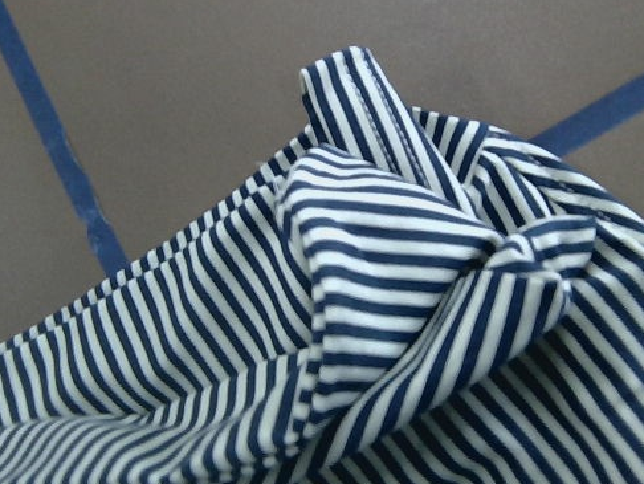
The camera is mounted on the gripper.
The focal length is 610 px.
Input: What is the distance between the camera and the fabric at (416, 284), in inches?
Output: 6.2 in.
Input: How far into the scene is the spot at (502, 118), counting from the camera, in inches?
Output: 7.6 in.
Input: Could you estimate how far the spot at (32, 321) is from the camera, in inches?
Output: 8.9 in.
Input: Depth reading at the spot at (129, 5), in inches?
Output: 9.0 in.
